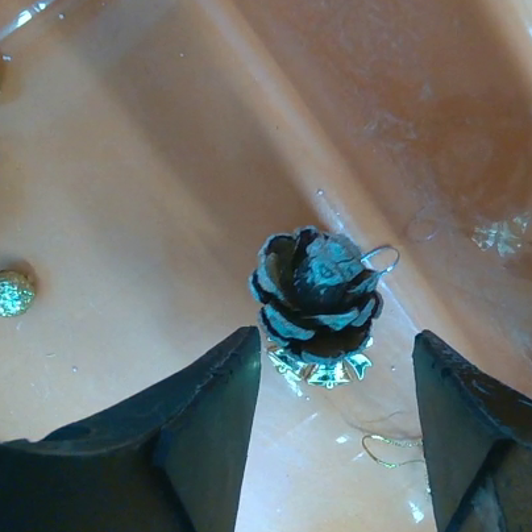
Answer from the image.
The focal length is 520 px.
From the camera's view, the hand is located, with respect to the gold glitter ball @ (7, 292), on the right.
Relative to the pine cone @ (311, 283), the gold glitter ball is on the left in the image.
